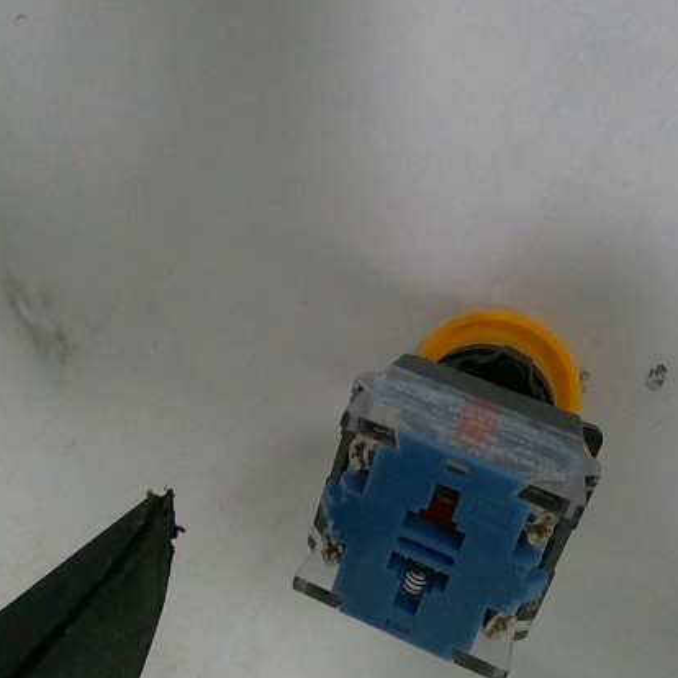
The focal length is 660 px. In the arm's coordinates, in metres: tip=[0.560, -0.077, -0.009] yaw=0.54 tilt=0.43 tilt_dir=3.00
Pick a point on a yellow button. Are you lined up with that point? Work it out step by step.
Yellow button: pixel (454, 510)
Where the gripper would land: (431, 500)
Offset right in the image: about 0.007 m
Offset up in the image: about 0.005 m
Image right, in the arm's axes = (cos(yaw), sin(yaw)) = (cos(0.54), sin(0.54)) = (0.858, 0.514)
Image up, in the arm's axes = (-sin(yaw), cos(yaw)) = (-0.514, 0.858)
Move = offset right * image right + offset up * image up = 0.007 * (0.858, 0.514) + 0.005 * (-0.514, 0.858) = (0.003, 0.008) m
New position = tip + move = (0.560, -0.077) + (0.003, 0.008) = (0.563, -0.069) m
Distance to move = sqrt(0.003^2 + 0.008^2) = 0.009 m
Lined up (within 0.02 m)? 0.009 < 0.02, so yes
